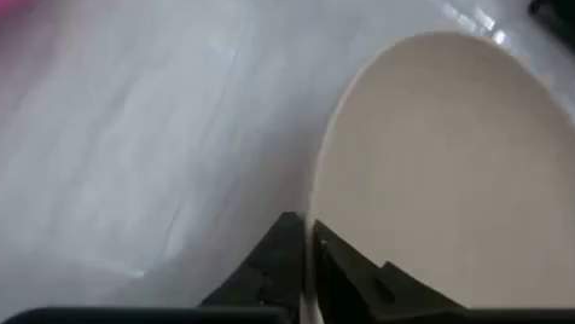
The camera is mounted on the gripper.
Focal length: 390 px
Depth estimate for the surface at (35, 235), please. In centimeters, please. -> 10.6 centimeters
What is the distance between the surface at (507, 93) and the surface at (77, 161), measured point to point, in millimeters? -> 182 millimeters
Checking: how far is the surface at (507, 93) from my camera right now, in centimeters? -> 18.5 centimeters
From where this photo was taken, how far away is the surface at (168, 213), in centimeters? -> 12.9 centimeters
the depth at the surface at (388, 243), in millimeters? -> 154 millimeters
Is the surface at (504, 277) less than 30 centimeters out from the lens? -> Yep
